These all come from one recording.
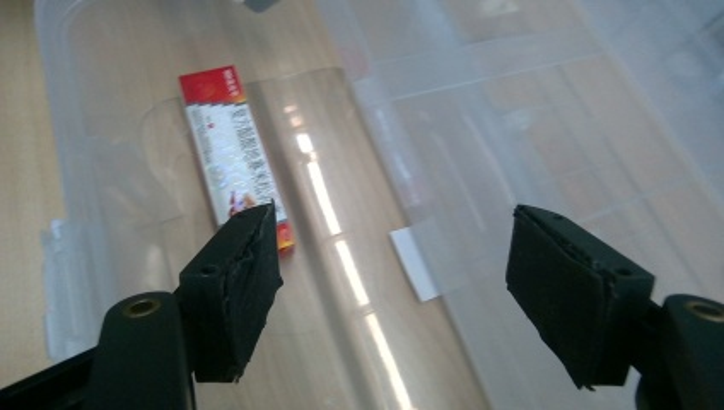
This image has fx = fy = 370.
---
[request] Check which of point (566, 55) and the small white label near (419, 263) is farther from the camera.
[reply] point (566, 55)
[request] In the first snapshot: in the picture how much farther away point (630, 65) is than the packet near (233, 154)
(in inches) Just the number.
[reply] 5.4
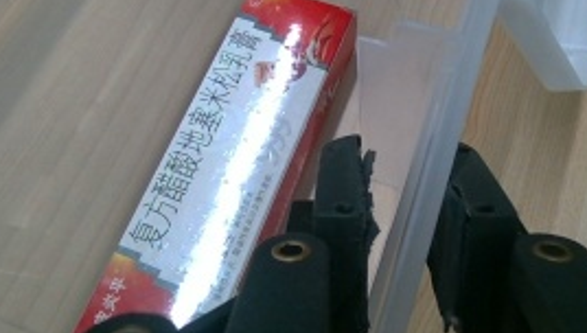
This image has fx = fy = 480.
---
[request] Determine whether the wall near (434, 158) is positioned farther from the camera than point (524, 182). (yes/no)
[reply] no
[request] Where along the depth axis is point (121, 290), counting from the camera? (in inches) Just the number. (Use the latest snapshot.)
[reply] 6.0
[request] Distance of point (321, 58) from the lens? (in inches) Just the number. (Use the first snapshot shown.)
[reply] 12.3
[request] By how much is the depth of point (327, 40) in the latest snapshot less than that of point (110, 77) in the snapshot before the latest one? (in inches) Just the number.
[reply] 4.1
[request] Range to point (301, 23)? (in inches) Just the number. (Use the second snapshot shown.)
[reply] 6.8
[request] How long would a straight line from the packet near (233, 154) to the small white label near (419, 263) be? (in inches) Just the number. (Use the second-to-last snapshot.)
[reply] 5.7
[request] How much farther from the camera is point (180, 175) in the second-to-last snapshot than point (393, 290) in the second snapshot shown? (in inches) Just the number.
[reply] 6.9
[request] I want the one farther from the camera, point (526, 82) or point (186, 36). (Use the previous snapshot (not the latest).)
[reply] point (526, 82)
